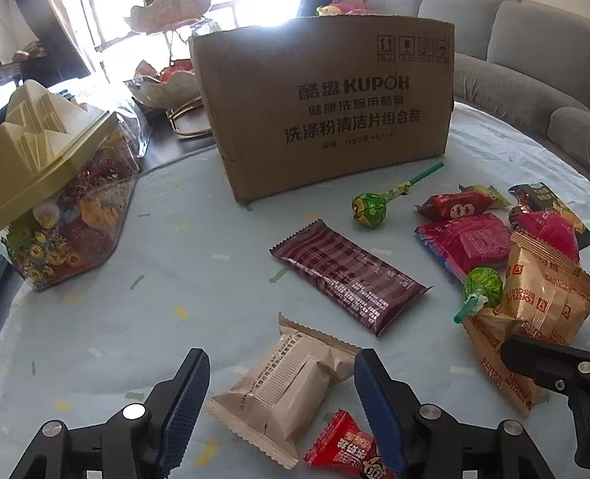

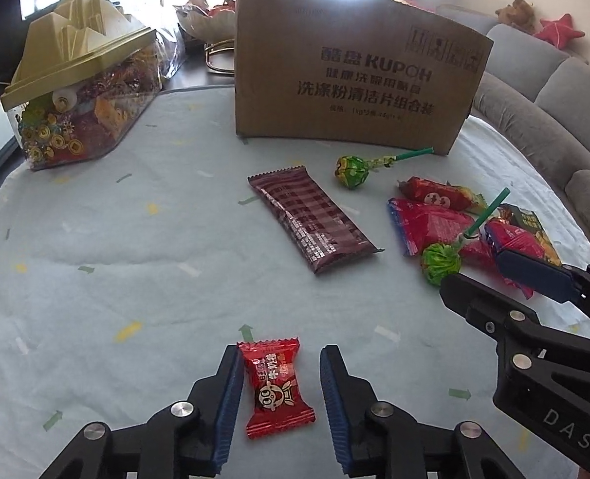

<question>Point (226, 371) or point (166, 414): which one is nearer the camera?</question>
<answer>Pretty sure it's point (166, 414).</answer>
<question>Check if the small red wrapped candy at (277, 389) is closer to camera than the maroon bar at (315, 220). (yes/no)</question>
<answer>yes</answer>
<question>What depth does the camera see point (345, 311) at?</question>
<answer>That's 5.9 inches.</answer>
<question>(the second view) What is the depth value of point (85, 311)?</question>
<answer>Point (85, 311) sits about 5.2 inches away.</answer>
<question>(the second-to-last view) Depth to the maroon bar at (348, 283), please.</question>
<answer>Its depth is about 6.7 inches.</answer>
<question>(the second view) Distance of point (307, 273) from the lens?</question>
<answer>6.5 inches, roughly.</answer>
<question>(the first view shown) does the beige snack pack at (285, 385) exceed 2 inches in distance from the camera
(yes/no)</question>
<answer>yes</answer>
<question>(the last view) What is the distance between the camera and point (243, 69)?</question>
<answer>Approximately 8.4 inches.</answer>
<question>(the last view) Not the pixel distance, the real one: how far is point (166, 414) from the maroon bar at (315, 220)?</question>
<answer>They're about 5.6 inches apart.</answer>
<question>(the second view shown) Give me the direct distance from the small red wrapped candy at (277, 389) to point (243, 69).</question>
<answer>Somewhere around 9.0 inches.</answer>
